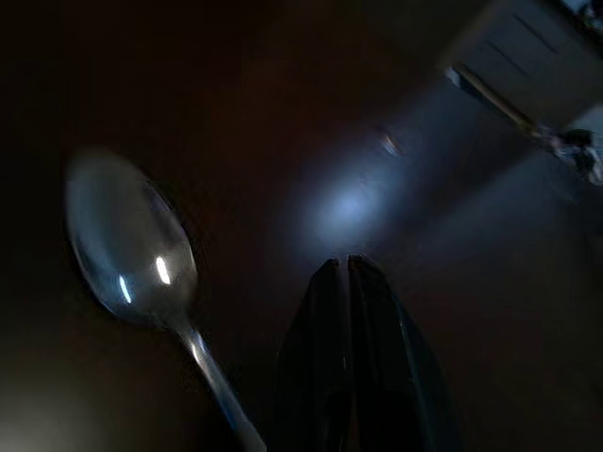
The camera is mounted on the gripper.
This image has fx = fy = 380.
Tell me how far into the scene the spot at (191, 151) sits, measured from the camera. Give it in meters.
0.179
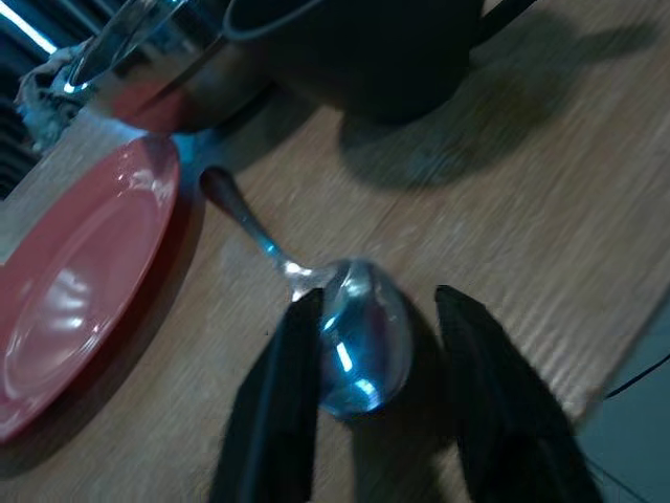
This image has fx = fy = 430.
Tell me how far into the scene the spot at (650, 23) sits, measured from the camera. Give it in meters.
0.126
